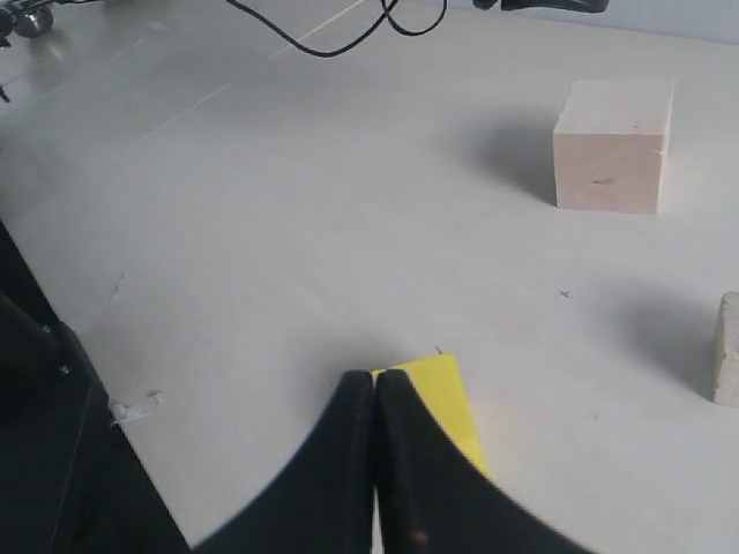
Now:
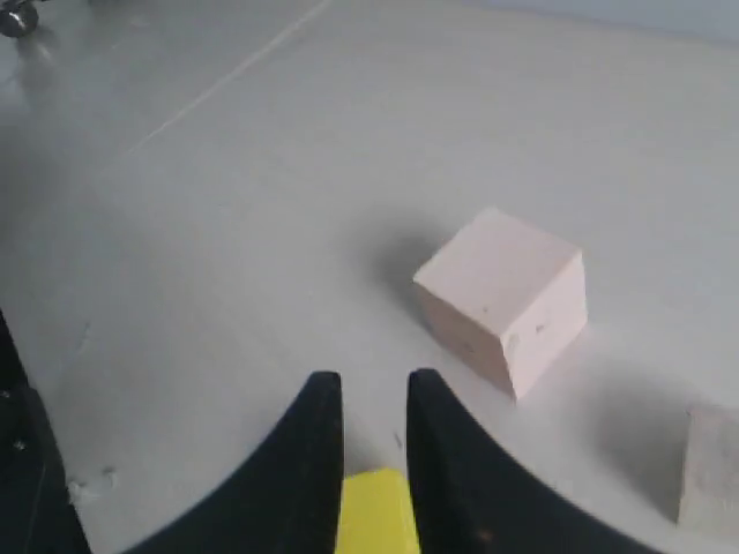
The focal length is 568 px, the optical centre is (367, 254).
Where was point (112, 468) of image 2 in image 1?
[156, 391]
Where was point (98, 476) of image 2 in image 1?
[143, 399]
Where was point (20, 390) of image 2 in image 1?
[59, 327]
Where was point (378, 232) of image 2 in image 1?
[407, 184]
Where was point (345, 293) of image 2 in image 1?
[379, 235]
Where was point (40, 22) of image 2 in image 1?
[54, 24]
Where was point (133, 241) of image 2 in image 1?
[162, 204]
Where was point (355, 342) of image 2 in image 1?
[392, 273]
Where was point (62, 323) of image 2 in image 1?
[95, 275]
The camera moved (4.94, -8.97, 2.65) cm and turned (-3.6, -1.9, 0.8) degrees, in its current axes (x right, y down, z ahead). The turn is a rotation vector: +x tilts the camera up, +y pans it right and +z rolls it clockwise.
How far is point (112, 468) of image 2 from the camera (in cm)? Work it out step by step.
Match in image 1: (156, 391)
Lens distortion: small
With the camera's turn undone = (156, 391) rotated by (3.6, 1.9, -0.8) degrees = (181, 355)
Parallax in y = 355 − 468 = -113 px
Pixels from centre = 355 − 254 = 101 px
Depth = (focal length × move down − pixels from centre × move ahead) ÷ parallax = (568 × (-8.97) − 101 × 2.65) ÷ (-113) = (-5094.96 − 267.65) ÷ (-113) = -5362.61 ÷ (-113) = 47.5 cm
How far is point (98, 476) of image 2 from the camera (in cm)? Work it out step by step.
Match in image 1: (143, 399)
Lens distortion: small
With the camera's turn undone = (143, 399) rotated by (3.6, 1.9, -0.8) degrees = (169, 363)
Parallax in y = 363 − 476 = -113 px
Pixels from centre = 363 − 254 = 109 px
Depth = (focal length × move down − pixels from centre × move ahead) ÷ parallax = (568 × (-8.97) − 109 × 2.65) ÷ (-113) = (-5094.96 − 288.85) ÷ (-113) = -5383.81 ÷ (-113) = 47.6 cm
